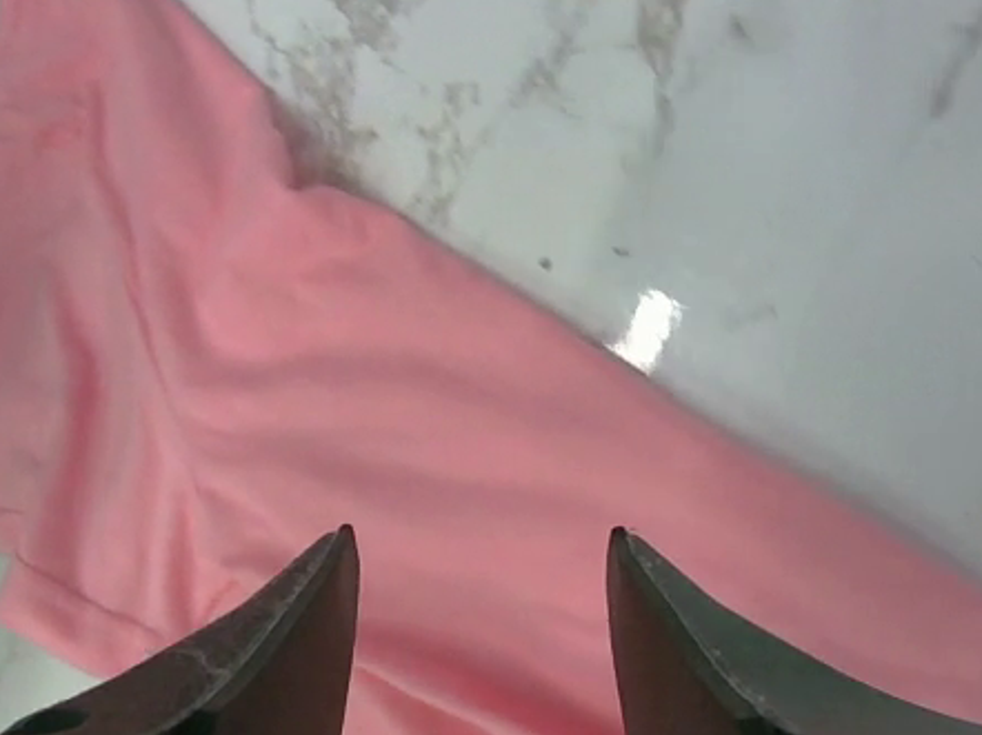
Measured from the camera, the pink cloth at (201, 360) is 29 cm away.
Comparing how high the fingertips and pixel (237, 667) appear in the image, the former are higher.
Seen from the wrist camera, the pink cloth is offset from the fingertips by 9 cm to the left.
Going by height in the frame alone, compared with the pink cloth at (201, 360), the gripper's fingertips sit lower.
